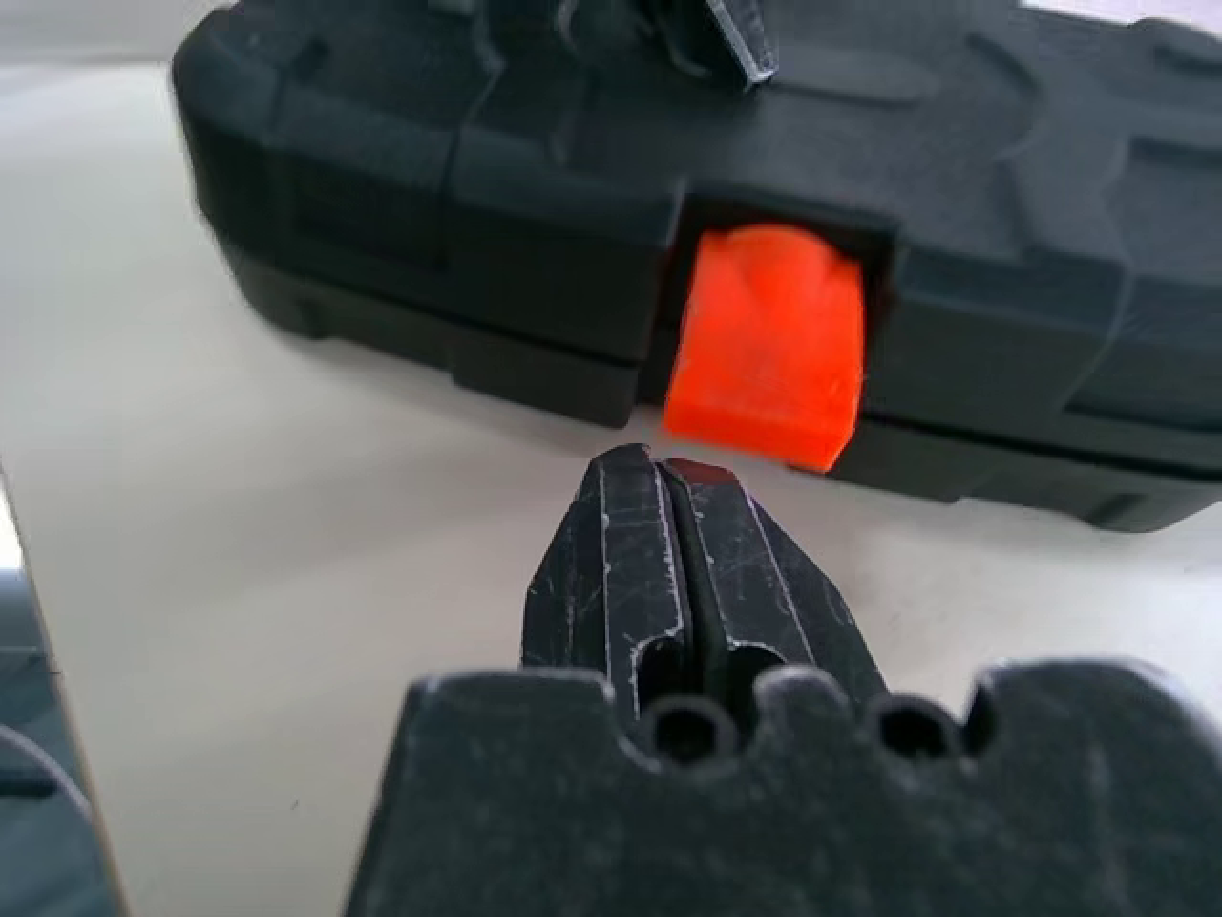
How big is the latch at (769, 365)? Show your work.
Real size ~ 3.6 cm
Edge pixels: (751, 453), (799, 229)
Apparent size = sqrt((799 - 751)**2 + (453 - 229)**2) = 229 px
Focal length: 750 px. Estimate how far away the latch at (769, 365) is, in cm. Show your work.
Distance from the camera = focal length * real size / apparent size = 750 * 3.6 / 229 = 11.8 cm
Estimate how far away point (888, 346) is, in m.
0.125
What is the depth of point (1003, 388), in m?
0.130
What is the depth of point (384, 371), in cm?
17.4
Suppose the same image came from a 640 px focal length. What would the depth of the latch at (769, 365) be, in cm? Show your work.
Distance from the camera = focal length * real size / apparent size = 640 * 3.6 / 229 = 10.1 cm
